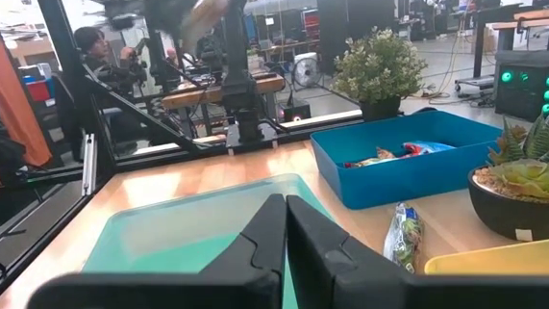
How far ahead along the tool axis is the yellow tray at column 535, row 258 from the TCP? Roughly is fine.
10cm
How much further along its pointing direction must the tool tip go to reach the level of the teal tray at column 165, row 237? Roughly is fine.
29cm
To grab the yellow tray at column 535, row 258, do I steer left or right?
Right
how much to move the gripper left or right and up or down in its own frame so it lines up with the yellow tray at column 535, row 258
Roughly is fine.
20cm right, 10cm down
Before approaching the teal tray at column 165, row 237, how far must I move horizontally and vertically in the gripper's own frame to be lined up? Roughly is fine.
15cm left, 21cm down
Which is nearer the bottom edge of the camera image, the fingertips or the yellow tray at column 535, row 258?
The yellow tray at column 535, row 258
